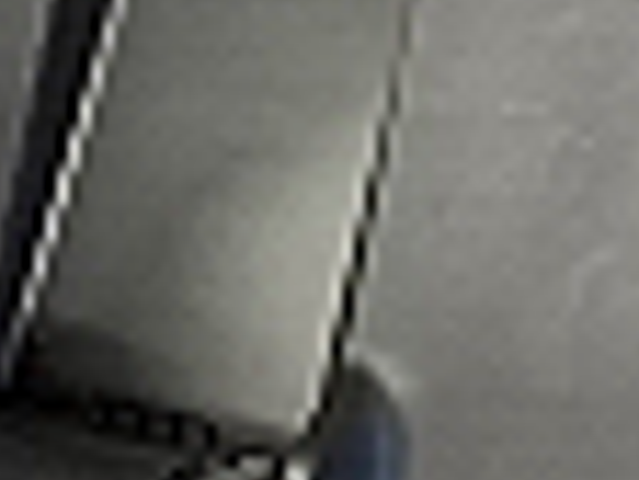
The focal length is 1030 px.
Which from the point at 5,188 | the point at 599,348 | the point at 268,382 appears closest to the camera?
the point at 599,348

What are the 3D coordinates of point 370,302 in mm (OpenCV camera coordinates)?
(21, 27, 437)

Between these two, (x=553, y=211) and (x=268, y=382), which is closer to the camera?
(x=553, y=211)

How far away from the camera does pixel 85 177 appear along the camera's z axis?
1.786 ft

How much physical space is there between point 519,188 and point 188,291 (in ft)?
0.560

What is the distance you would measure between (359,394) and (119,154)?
20.1 centimetres

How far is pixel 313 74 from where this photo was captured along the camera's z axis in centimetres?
52.1

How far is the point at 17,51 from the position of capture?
0.535 metres

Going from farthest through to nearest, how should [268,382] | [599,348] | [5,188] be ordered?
[5,188] > [268,382] > [599,348]

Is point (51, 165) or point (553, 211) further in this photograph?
point (51, 165)

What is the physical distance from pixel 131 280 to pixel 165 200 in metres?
0.044

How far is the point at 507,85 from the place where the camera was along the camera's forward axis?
0.441 metres

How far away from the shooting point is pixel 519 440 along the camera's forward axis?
16.08 inches

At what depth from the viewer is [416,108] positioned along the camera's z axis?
17.75 inches

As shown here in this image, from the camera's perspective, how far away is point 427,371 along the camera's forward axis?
0.423m

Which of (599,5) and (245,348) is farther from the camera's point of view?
(245,348)

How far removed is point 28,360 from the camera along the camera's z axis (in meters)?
0.527

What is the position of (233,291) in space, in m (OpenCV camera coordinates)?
(-0.042, 0.025, 0.497)

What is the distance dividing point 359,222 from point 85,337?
0.154 m

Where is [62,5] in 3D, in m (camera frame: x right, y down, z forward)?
(-0.133, -0.121, 0.542)

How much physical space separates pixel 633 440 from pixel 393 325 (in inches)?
4.10

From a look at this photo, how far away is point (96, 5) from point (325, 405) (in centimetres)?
26.7

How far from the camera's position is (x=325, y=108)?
0.511m
